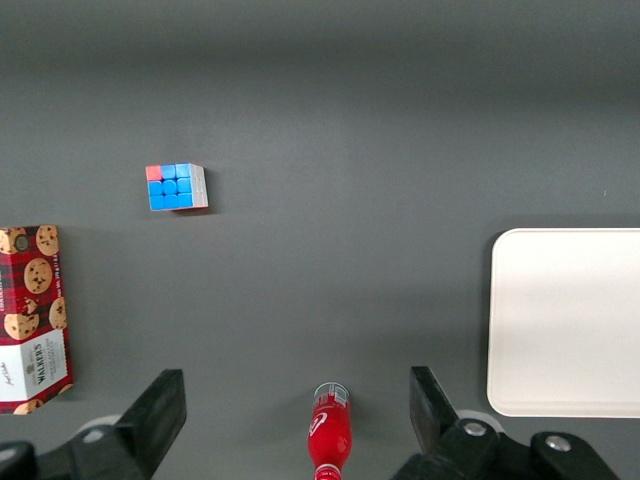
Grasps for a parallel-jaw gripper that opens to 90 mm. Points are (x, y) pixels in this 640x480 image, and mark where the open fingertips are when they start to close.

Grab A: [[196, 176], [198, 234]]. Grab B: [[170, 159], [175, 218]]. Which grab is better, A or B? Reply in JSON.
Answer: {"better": "B", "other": "finger_hits_object"}

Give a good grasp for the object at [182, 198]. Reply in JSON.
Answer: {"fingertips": [[175, 162], [181, 214]]}

